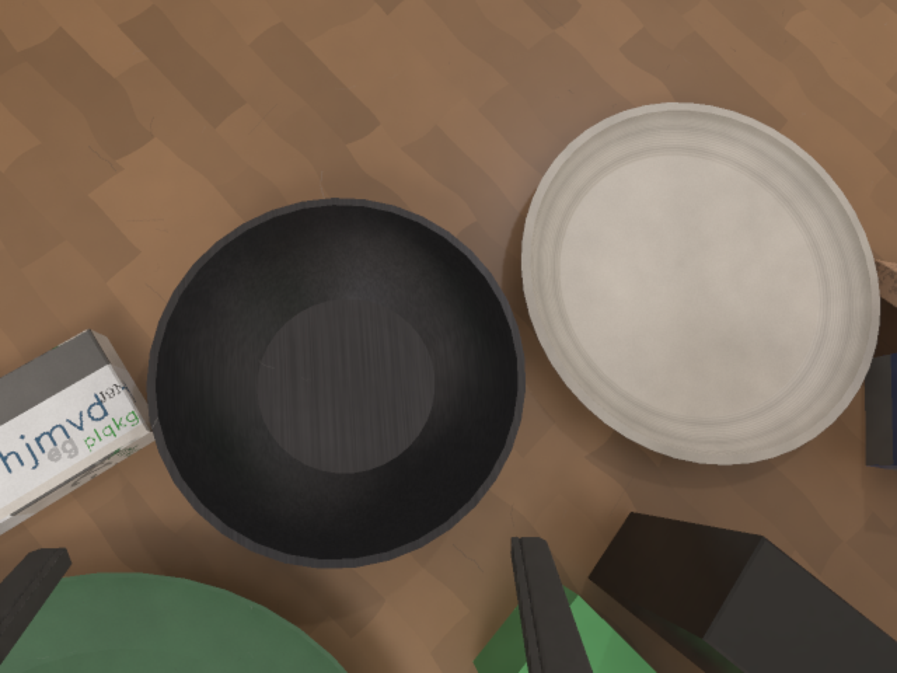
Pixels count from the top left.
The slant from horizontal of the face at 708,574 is 90°.
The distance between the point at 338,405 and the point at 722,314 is 181 mm.
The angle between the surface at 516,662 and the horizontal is 89°.
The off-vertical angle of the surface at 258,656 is 64°.
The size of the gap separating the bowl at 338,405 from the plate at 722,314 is 22 mm.
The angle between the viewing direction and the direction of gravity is 14°.
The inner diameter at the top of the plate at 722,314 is 162 mm.
